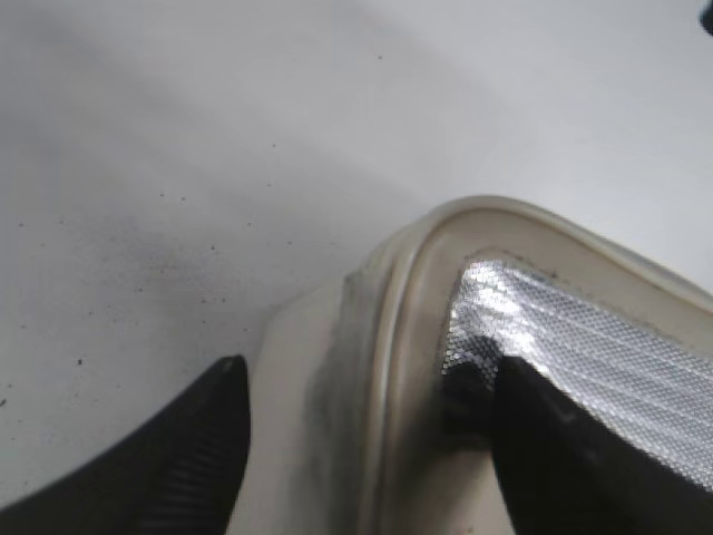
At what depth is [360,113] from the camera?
27.6 centimetres

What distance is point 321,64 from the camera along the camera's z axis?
0.898ft

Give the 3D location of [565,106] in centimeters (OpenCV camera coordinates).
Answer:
(11.8, -8.1, 31.3)

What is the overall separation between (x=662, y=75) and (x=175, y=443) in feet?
1.18

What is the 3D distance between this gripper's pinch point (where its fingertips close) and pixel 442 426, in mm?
18

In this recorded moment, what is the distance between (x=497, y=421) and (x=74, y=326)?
0.18m

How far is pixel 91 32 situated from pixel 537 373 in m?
0.24

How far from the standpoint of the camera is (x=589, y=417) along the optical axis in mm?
91

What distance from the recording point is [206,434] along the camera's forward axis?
92mm

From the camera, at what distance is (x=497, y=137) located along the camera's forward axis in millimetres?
297

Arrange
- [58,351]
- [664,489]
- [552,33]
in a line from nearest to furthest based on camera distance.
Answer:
[664,489] → [58,351] → [552,33]

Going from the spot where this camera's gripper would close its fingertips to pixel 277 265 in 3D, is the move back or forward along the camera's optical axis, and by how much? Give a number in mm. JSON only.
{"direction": "forward", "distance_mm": 131}

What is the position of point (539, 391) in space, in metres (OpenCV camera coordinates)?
(0.033, 0.026, 0.099)

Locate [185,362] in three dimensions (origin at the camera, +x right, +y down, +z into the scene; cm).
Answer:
(-7.3, 4.8, 23.3)

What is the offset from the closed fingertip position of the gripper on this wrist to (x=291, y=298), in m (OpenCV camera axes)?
(-0.033, -0.013, 0.131)

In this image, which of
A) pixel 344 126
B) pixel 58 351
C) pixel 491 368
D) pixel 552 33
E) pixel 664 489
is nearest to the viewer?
pixel 664 489

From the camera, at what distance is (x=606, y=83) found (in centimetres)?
32.4

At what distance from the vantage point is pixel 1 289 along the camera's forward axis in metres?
0.22

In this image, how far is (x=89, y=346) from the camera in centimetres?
22.4

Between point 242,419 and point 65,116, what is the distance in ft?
0.60

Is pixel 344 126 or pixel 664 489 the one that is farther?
pixel 344 126

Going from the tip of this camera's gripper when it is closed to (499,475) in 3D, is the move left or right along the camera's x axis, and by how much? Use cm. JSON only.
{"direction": "right", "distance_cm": 2.6}

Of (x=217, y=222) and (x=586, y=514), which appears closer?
(x=586, y=514)

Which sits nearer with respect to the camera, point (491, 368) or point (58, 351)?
point (491, 368)

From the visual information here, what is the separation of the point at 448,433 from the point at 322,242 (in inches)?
5.79

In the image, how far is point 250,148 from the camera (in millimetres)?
256

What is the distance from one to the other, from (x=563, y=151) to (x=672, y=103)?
0.290ft
